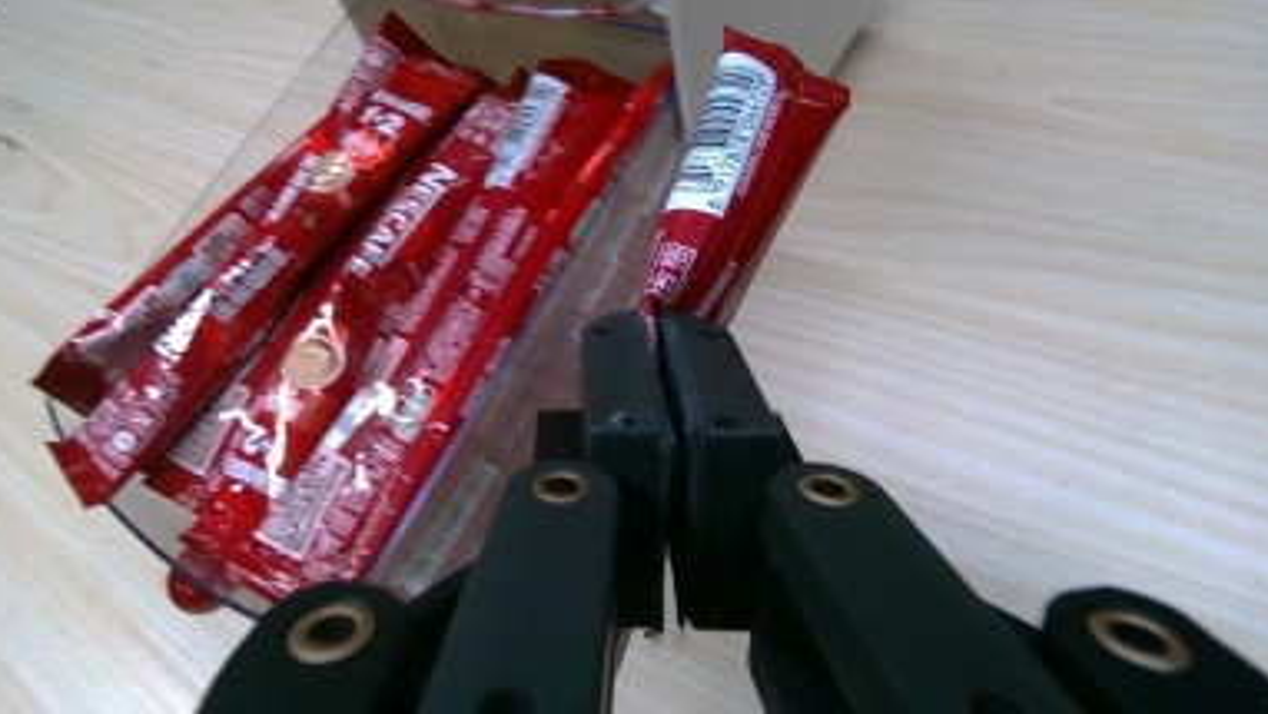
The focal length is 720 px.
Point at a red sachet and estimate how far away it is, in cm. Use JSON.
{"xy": [141, 420], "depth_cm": 17.4}
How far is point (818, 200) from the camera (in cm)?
24.7
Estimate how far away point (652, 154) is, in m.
0.175
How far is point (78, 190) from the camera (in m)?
0.354
